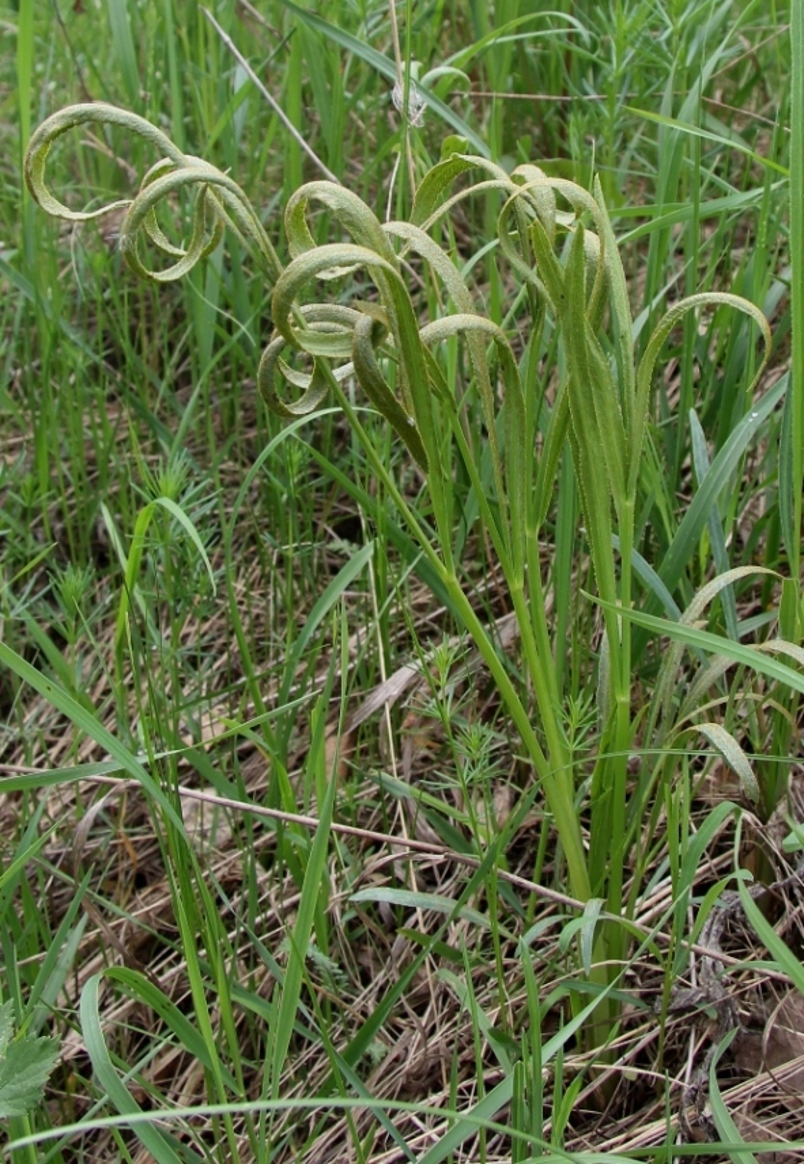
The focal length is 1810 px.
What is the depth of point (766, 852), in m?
0.657
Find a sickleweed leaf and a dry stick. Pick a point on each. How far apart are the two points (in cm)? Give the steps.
Sickleweed leaf: pixel (732, 757), depth ≈ 58.3 cm
Dry stick: pixel (429, 850), depth ≈ 65.3 cm
Gap in the image plane ≈ 10.5 cm
Depth gap = 65.3 - 58.3 = 7.0 cm
Straight-line distance = sqrt(gap in the image plane^2 + depth gap^2) = sqrt(10.5^2 + 7.0^2) = 12.6 cm
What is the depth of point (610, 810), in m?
0.632
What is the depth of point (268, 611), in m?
0.855
